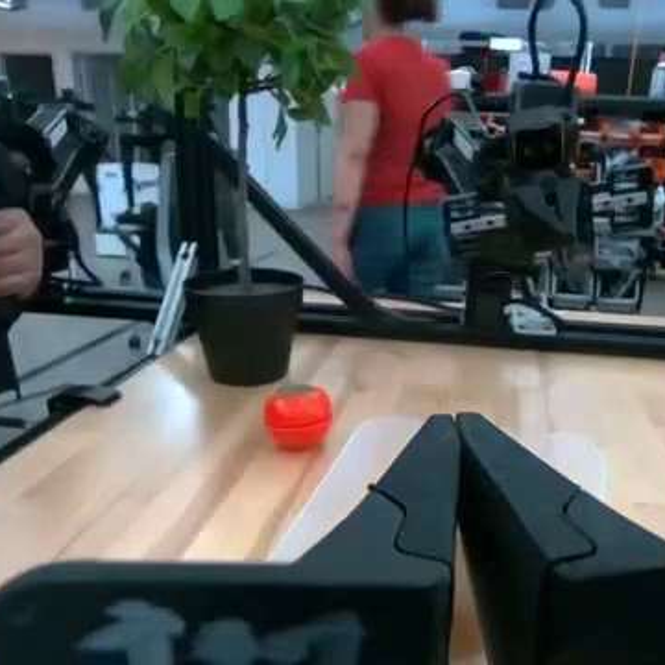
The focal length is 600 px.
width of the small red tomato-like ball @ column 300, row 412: 52 millimetres
